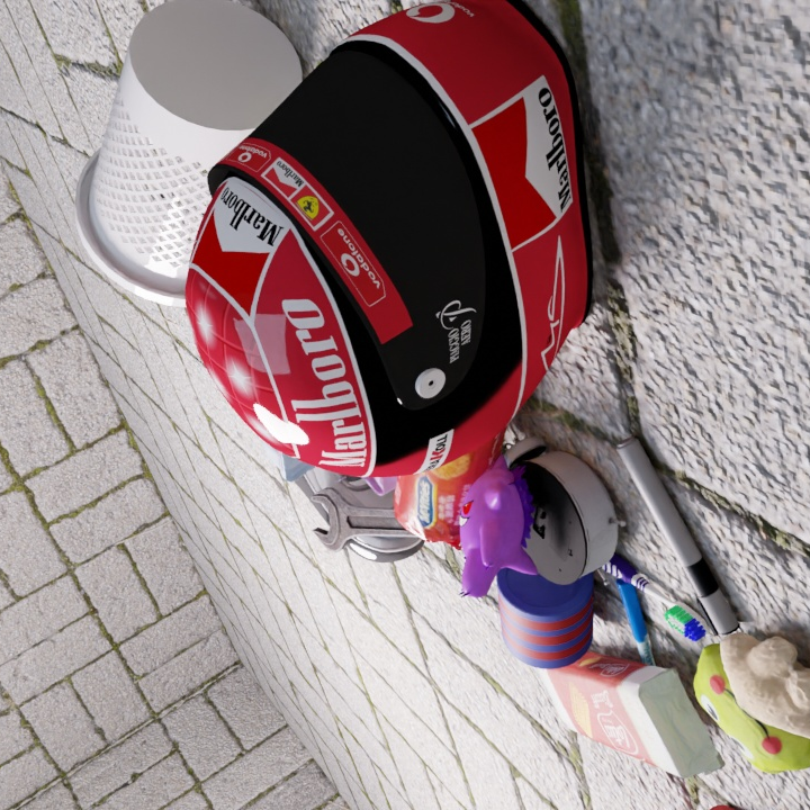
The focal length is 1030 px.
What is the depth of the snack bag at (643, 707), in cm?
83.3
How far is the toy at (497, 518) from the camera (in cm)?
74.3
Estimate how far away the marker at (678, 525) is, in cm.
66.5
